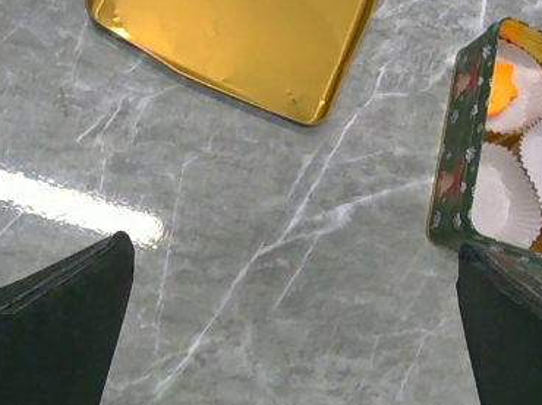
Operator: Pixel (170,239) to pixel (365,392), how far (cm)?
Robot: 16.2 centimeters.
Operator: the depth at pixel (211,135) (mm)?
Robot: 383 millimeters.
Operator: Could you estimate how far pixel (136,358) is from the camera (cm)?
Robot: 34.7 centimeters.
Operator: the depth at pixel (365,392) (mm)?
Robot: 378 millimeters.
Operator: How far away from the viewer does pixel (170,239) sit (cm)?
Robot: 36.5 centimeters.
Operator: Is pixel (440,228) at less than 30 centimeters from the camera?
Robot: No.
